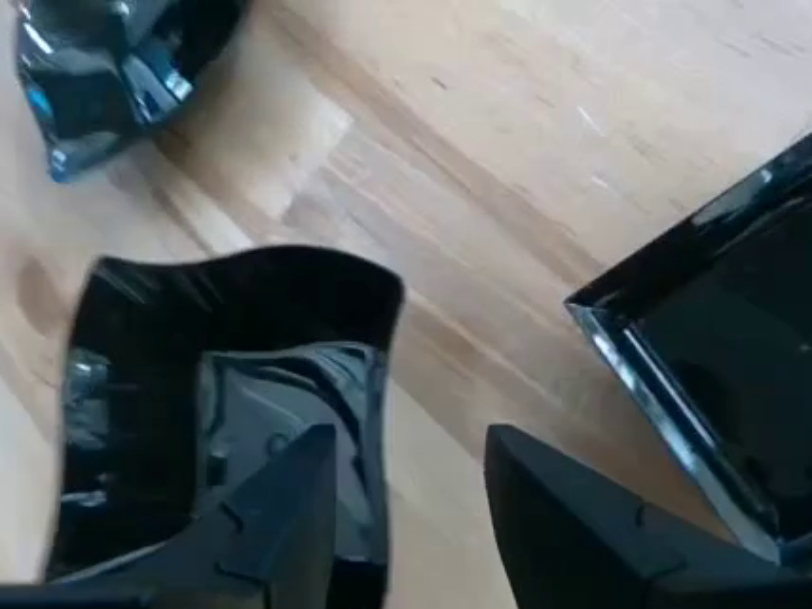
offset to the square plate @ <786, 361>, gripper frame: 7 centimeters right, 1 centimeter up, 1 centimeter forward
